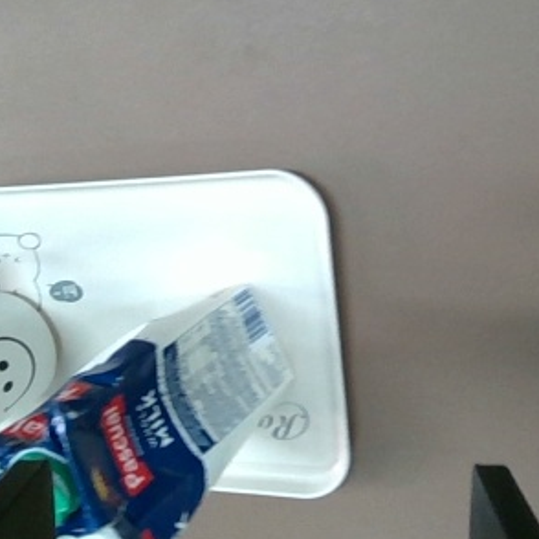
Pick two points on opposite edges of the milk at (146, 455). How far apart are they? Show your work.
Actual size ≈ 9.0 cm
Opposite edges: (85, 371), (191, 517)
Size in pixels = √((191 − 85)² + (517 − 371)²) = 180 px
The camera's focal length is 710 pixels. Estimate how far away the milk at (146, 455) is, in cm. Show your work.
Distance = focal length × actual size ÷ size in pixels = 710 × 9.0 ÷ 180 = 35.5 cm
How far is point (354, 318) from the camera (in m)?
0.44
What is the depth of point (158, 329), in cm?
37.3
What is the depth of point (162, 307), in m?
0.48
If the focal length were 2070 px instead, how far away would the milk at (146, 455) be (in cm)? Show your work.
Distance = focal length × actual size ÷ size in pixels = 2070 × 9.0 ÷ 180 = 103.5 cm
